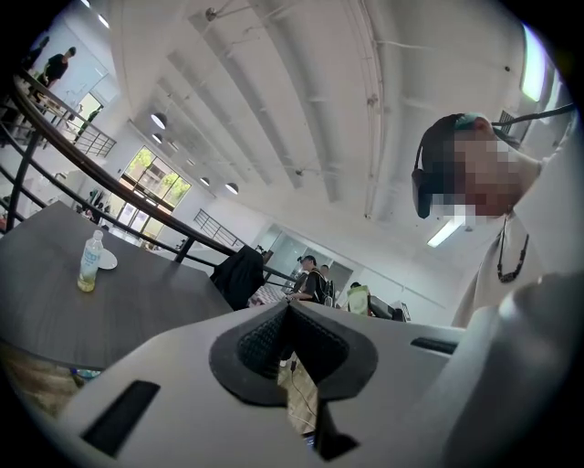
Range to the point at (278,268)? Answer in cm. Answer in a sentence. The point at (278,268) is at a depth of 487.7 centimetres.
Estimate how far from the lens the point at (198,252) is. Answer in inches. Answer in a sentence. Along the camera's viewing axis, the point at (198,252) is 81.0 inches out.
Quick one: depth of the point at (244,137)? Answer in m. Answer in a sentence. The point at (244,137) appears at a camera distance of 3.211 metres.
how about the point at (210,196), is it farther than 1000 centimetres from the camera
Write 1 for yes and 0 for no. 0
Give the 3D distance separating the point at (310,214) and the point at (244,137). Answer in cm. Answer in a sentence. The Euclidean distance from the point at (310,214) to the point at (244,137) measures 281.0 centimetres.
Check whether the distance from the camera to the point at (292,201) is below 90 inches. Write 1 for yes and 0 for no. 0
